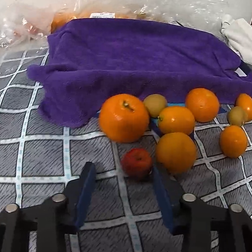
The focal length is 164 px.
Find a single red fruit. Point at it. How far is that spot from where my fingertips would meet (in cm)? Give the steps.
Where the fingertips would meet: at (123, 167), depth: about 13.1 cm
Single red fruit: at (136, 161), depth: about 11.5 cm
Ahead = object depth - fingertip depth = 11.5 - 13.1 = -1.6 cm
Right of the fingertips: about 0.9 cm
Down from the fingertips: about -0.9 cm
Distance = sqrt(ahead^2 + right^2 + down^2) = sqrt((-1.6)^2 + 0.9^2 + (-0.9)^2) = 2.0 cm
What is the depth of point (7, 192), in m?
0.10
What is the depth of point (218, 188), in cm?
12.1
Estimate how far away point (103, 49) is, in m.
0.24
